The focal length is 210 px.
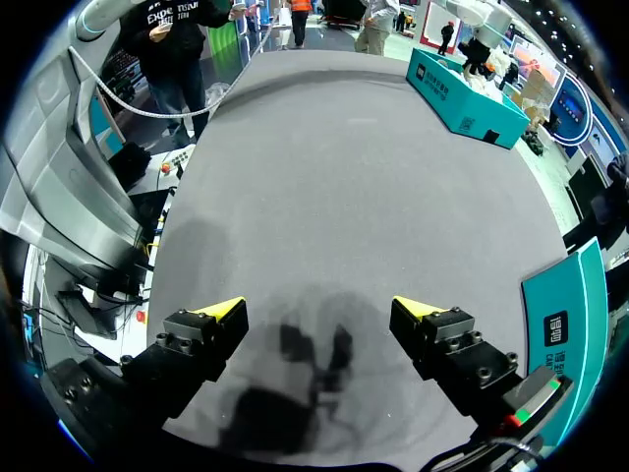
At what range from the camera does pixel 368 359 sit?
0.20 metres

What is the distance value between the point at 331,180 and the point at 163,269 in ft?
0.96

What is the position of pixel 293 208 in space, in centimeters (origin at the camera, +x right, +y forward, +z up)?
(-3.6, 29.1, 2.4)

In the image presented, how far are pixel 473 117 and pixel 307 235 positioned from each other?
1.664 feet

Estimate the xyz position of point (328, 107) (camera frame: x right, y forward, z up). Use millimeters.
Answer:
(23, 429, 275)

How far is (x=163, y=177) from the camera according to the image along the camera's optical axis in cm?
60.3

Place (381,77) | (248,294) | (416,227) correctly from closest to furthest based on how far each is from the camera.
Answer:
(248,294), (416,227), (381,77)

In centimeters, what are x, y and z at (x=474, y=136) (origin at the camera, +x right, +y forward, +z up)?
(42.8, 41.5, 24.7)

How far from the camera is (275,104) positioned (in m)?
0.43

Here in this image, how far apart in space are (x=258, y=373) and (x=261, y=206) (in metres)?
0.22

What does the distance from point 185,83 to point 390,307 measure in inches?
52.73

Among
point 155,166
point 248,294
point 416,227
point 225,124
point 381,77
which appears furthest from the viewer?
point 155,166

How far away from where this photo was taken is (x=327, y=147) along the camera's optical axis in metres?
0.36

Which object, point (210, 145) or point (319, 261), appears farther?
point (210, 145)

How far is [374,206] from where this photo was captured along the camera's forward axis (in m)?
0.30

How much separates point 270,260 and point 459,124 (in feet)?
1.75

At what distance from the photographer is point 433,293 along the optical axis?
0.23 metres

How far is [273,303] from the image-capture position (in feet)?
0.75

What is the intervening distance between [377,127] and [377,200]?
0.655ft

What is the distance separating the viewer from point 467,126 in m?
0.39

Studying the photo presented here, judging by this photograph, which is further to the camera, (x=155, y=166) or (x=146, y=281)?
(x=155, y=166)

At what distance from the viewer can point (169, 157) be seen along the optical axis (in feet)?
2.11
